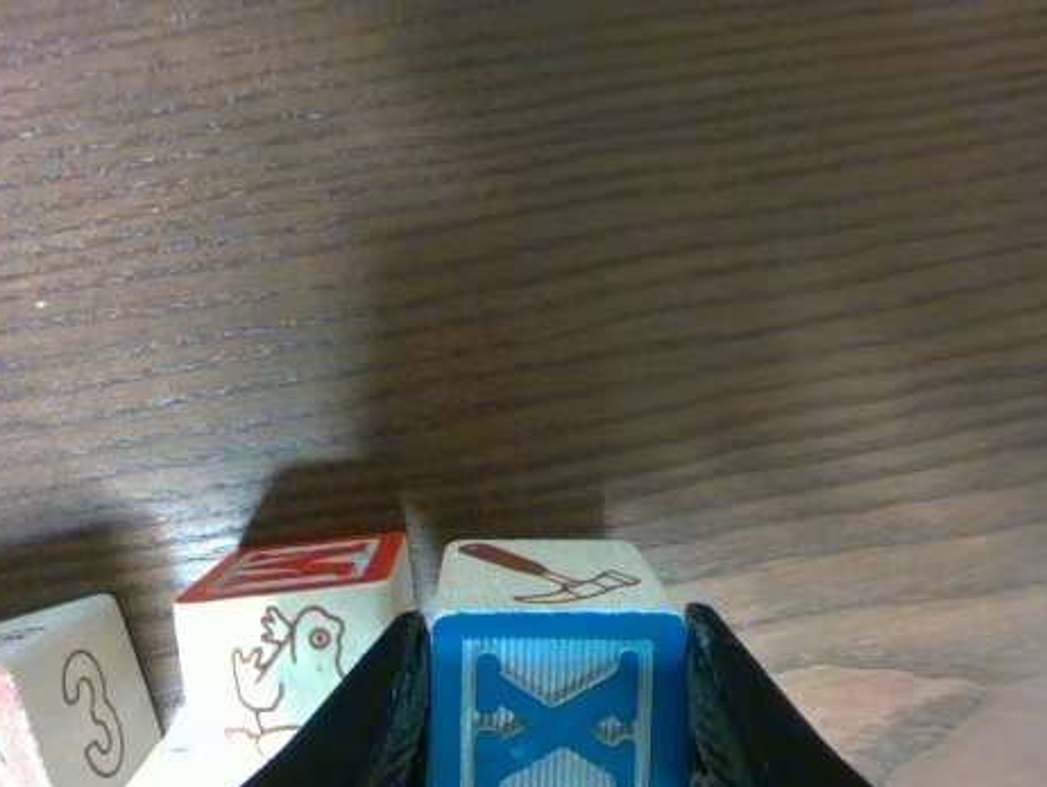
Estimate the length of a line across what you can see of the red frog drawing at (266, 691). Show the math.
Physical size ≈ 2.2 cm
Opposite edges: (229, 740), (328, 612)
Apparent size = √((328 − 229)² + (740 − 612)²) = 162 px
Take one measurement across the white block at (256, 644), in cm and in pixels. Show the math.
Physical size ≈ 3.5 cm
Opposite edges: (193, 711), (356, 538)
Apparent size = √((356 − 193)² + (711 − 538)²) = 238 px
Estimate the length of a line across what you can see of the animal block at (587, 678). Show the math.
Physical size ≈ 2.8 cm
Opposite edges: (431, 678), (685, 678)
Apparent size = 685 − 431 = 254 px
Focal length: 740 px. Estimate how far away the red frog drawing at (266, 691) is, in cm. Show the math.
Distance = focal length × physical size / apparent size = 740 × 2.2 / 162 = 10.0 cm
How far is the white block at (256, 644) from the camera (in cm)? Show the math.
Distance = focal length × physical size / apparent size = 740 × 3.5 / 238 = 10.9 cm
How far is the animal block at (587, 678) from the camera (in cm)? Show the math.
Distance = focal length × physical size / apparent size = 740 × 2.8 / 254 = 8.2 cm
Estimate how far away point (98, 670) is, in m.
0.115
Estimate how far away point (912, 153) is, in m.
0.136
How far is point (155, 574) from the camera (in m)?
0.127
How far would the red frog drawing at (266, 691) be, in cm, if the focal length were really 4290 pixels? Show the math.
Distance = focal length × physical size / apparent size = 4290 × 2.2 / 162 = 58.3 cm
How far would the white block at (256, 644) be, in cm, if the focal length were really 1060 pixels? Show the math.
Distance = focal length × physical size / apparent size = 1060 × 3.5 / 238 = 15.6 cm
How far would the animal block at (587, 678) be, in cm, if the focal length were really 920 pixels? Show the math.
Distance = focal length × physical size / apparent size = 920 × 2.8 / 254 = 10.1 cm
